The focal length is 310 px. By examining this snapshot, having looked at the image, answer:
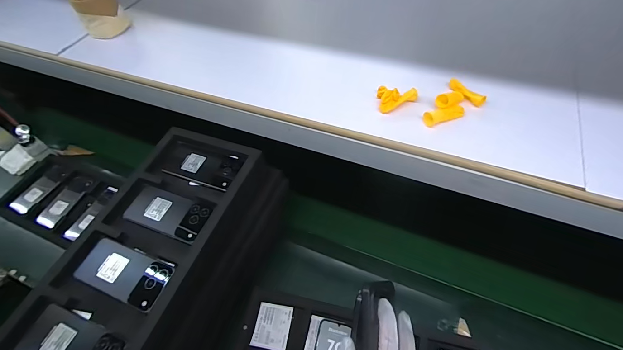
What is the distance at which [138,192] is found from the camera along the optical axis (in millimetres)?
578

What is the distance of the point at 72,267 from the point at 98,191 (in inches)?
19.10

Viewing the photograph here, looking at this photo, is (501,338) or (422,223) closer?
(501,338)

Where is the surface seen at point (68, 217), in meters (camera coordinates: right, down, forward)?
(-0.664, 0.117, 0.837)

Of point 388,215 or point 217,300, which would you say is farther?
point 388,215

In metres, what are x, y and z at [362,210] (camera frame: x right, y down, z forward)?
(0.155, 0.107, 0.935)

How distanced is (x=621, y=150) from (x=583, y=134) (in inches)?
2.95

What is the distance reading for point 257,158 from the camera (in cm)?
59.8

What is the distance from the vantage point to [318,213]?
0.927 metres

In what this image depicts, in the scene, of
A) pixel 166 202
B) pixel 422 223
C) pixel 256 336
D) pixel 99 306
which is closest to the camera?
pixel 99 306

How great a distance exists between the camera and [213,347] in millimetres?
629

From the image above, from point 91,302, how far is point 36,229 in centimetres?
59.1

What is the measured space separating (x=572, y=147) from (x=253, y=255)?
737 millimetres

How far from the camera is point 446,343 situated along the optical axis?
1.983 ft

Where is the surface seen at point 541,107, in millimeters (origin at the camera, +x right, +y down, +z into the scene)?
(549, -161, 731)

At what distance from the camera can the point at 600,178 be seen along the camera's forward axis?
0.616m

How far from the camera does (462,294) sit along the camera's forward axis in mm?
715

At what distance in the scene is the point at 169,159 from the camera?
61.7 cm

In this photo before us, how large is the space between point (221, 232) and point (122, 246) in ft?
0.545

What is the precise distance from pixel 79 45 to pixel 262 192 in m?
0.471

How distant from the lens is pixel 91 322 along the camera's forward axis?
45.4 centimetres

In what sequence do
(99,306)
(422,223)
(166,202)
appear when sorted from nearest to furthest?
(99,306) → (166,202) → (422,223)
